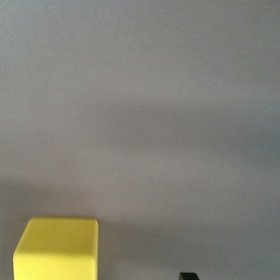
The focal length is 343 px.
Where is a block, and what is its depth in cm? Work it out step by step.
Location: (56, 272)
Edge pixels: (12, 269), (97, 271)
Apparent span = √((97 − 12)² + (271 − 269)²) = 85 px
Real span ≈ 5.1 cm
Distance = focal length × real span ÷ apparent span = 343 × 5.1 ÷ 85 = 20.6 cm
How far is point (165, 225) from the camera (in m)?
0.249
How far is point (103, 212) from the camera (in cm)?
24.6
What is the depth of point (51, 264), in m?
0.203
